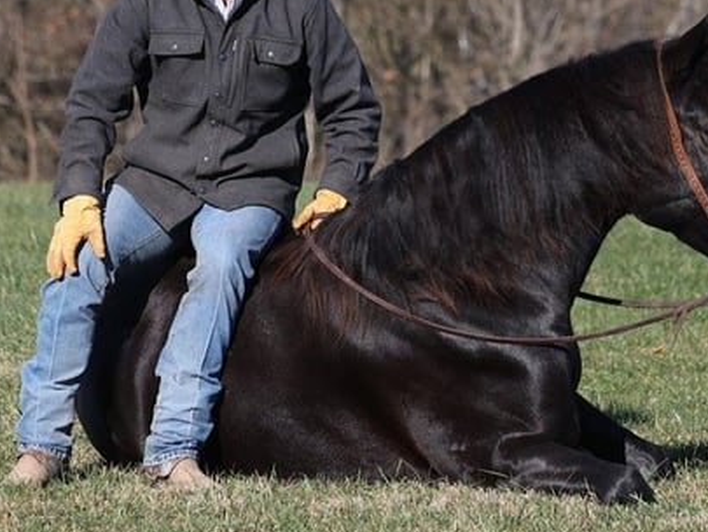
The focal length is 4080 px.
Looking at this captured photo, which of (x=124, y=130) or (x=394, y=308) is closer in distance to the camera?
(x=394, y=308)

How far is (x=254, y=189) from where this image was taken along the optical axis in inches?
521

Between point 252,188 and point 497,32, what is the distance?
32.2 m

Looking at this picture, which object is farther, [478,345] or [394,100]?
[394,100]

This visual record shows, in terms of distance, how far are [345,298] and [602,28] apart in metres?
33.9

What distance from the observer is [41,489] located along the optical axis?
12.9 m

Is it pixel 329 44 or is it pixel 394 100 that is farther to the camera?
pixel 394 100

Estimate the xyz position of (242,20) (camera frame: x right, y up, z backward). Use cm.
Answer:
(-36, 80, -1322)

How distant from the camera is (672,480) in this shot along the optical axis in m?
13.4

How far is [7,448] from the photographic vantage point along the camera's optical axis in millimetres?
14500

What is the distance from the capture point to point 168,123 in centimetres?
1323

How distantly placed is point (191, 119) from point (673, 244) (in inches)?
521

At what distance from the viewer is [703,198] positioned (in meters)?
12.3

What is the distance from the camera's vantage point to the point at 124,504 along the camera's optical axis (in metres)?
12.3

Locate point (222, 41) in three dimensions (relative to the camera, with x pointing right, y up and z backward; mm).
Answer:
(-423, 725, -13171)

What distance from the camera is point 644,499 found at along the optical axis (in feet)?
40.7

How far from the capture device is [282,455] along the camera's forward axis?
13071mm

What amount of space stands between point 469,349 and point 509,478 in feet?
1.41

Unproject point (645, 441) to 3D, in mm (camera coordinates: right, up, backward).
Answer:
(980, -590, -13693)

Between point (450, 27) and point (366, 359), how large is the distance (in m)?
33.2

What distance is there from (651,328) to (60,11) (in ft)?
70.7
